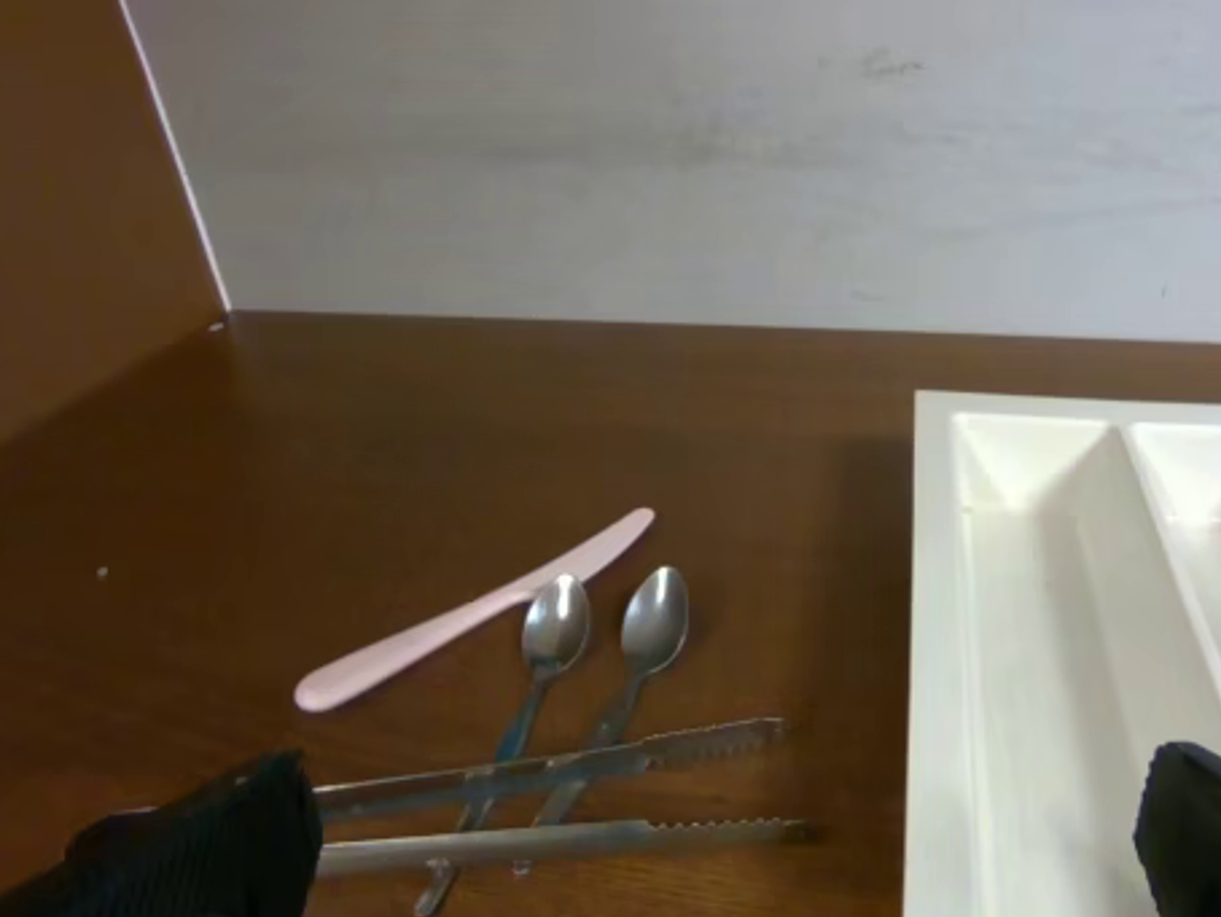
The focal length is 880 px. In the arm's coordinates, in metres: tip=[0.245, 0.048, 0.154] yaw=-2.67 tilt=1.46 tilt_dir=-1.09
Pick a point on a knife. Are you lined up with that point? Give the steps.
Knife: at (340, 681)
Where the gripper would land if lowered straight down: below the image
Error right in the image: about -0.162 m
Error up in the image: about 0.187 m
Image right, in the arm's axes = (cos(yaw), sin(yaw)) = (cos(-2.67), sin(-2.67)) = (-0.891, -0.454)
Image up, in the arm's axes = (-sin(yaw), cos(yaw)) = (0.454, -0.891)
Move = error right * image right + error up * image up = -0.162 * (-0.891, -0.454) + 0.187 * (0.454, -0.891) = (0.229, -0.093) m
Target = tip + move = (0.245, 0.048) + (0.229, -0.093) = (0.474, -0.045) m
Length of the move = sqrt(0.229^2 + (-0.093)^2) = 0.247 m
Lined up (within 0.02 m)? 0.247 >= 0.02, so no
